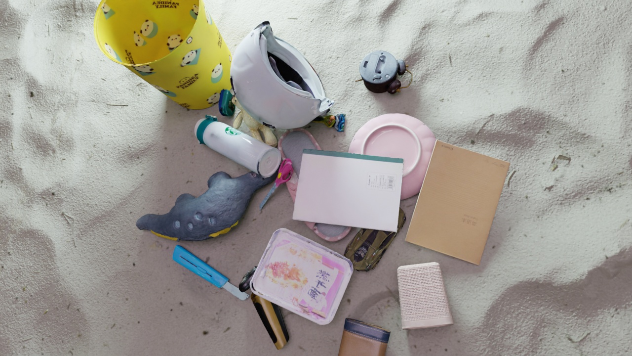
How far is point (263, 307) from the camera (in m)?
0.878
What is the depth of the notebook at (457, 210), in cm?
88.8
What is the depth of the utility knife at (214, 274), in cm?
97.1
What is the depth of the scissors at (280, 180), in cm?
96.6
